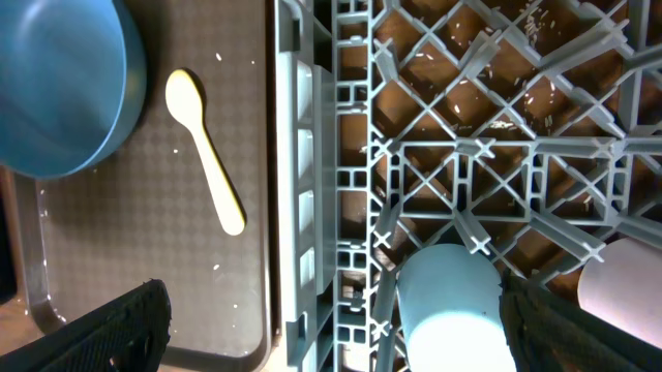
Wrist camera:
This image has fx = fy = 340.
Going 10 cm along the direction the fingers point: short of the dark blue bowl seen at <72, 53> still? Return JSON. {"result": true}
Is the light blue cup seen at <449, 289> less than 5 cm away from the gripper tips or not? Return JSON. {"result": false}
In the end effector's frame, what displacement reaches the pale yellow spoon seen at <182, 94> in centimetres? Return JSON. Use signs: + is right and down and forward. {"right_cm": -13.5, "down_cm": -1.9, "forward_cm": 24.0}
